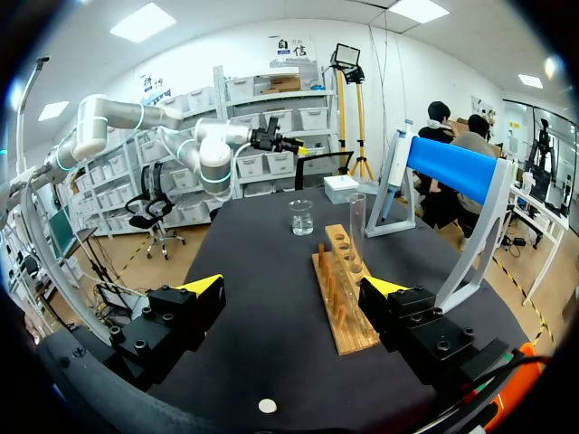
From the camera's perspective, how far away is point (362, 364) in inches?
7.71

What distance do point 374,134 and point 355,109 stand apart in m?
0.437

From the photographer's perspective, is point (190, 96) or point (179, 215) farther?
point (179, 215)

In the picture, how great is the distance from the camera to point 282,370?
20.7 cm

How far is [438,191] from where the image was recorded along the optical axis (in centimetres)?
117.1

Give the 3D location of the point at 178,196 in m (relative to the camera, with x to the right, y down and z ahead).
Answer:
(-1.573, -0.205, 2.292)

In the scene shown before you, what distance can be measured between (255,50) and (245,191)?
1.861 meters

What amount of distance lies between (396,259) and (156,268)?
6.728 ft

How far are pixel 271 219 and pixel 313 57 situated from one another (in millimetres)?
2352

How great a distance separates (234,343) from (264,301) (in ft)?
0.344

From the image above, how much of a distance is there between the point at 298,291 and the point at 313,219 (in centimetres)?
28.9

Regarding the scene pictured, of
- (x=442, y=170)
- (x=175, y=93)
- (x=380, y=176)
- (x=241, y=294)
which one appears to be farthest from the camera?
(x=380, y=176)

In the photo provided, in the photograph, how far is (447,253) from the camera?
1.169 feet

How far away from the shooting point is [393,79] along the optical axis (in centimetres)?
197.1

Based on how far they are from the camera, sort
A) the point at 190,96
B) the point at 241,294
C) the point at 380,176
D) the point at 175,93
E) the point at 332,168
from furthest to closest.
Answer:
1. the point at 380,176
2. the point at 175,93
3. the point at 190,96
4. the point at 332,168
5. the point at 241,294

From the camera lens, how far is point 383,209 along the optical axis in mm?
591

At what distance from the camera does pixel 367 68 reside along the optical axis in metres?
1.911

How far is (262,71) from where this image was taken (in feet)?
5.040

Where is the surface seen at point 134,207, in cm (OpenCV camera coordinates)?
(-215.4, -5.5, 193.2)

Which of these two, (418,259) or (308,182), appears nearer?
(418,259)

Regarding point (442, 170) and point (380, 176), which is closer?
point (442, 170)

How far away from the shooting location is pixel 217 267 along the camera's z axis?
0.437 m

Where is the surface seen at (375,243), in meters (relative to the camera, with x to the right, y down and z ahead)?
(0.212, 0.082, 0.452)
